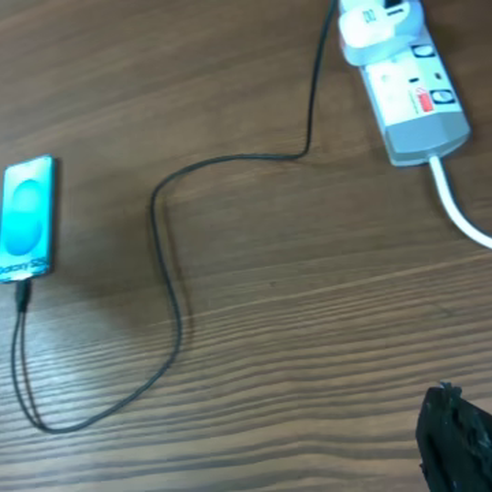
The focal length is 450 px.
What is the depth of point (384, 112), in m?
0.40
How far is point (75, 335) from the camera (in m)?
0.44
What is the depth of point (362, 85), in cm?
44.1
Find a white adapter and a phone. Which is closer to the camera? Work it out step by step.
White adapter: at (379, 22), depth ~ 39.2 cm
Phone: at (26, 233), depth ~ 48.9 cm
Compare the depths: 39.2 < 48.9
Closer to the camera: white adapter
